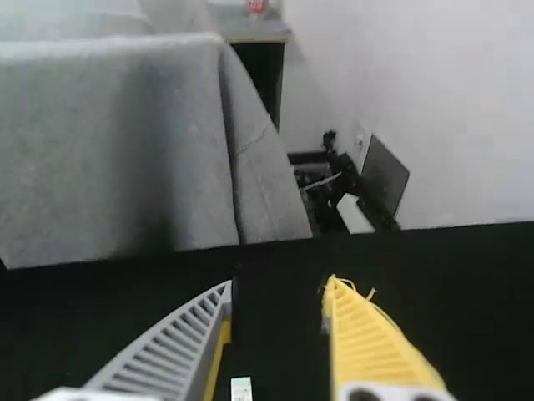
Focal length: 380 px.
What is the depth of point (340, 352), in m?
0.087
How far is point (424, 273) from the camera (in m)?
0.412
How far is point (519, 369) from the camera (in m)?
0.334
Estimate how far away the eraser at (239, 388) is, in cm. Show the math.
Real size: about 1.8 cm
Edge pixels: (230, 388), (252, 388)
Size in pixels = 252 - 230 = 22 px
Depth = focal length * real size / size in pixels = 380 * 1.8 / 22 = 31.1 cm
